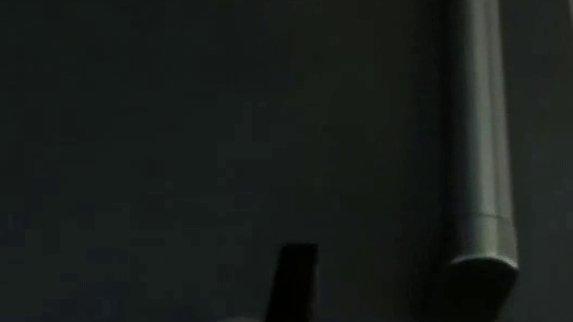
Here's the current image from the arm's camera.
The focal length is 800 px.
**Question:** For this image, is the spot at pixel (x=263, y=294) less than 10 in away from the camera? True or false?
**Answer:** True

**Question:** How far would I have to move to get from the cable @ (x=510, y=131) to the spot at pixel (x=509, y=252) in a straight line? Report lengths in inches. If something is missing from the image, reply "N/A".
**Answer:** N/A

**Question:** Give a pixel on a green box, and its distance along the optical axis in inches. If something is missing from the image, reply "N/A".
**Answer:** N/A

